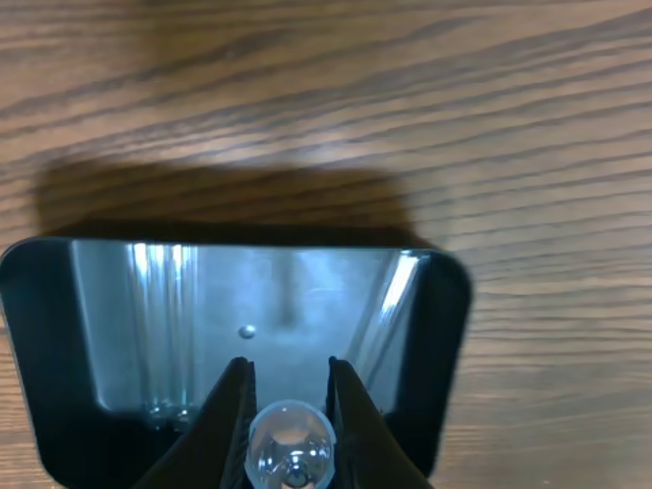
(1) What's the camera depth reading for the tray at 27,340 (inches)? No need to be exact. If it isn't there, say 'N/A'.
Solution: Roughly 7 in from the viewpoint.
